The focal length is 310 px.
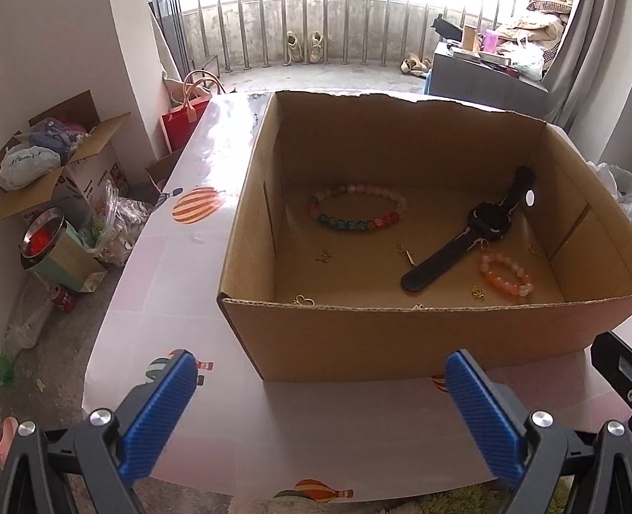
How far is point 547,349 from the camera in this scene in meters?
0.17

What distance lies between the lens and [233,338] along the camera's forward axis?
21.8cm

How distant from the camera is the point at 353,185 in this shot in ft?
1.03

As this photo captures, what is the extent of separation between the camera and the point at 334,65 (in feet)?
6.26

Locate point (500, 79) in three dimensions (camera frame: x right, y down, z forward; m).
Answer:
(0.785, -0.771, 0.970)

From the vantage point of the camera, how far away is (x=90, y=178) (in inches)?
30.94

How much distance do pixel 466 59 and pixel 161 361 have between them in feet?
4.76

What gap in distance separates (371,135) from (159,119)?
3.465ft

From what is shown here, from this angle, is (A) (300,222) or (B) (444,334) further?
(A) (300,222)

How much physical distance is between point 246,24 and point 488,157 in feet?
7.19

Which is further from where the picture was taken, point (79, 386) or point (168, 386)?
point (79, 386)

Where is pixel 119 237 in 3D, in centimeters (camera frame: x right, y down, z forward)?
(-59.1, -6.4, 78.1)

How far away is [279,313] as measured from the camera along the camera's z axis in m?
0.12

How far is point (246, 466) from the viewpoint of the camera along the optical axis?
0.16 meters

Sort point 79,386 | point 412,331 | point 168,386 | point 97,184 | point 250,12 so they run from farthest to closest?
point 250,12
point 97,184
point 79,386
point 412,331
point 168,386

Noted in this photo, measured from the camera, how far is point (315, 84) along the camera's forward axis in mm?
1680

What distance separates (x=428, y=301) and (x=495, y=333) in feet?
0.34

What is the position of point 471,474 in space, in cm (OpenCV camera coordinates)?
(10.6, 14.6, 14.8)

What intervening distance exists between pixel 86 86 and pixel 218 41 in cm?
144.3

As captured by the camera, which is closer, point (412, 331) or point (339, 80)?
point (412, 331)

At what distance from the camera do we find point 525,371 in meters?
0.19

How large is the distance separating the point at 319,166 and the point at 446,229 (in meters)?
0.14

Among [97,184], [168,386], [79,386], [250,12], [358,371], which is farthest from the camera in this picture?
[250,12]
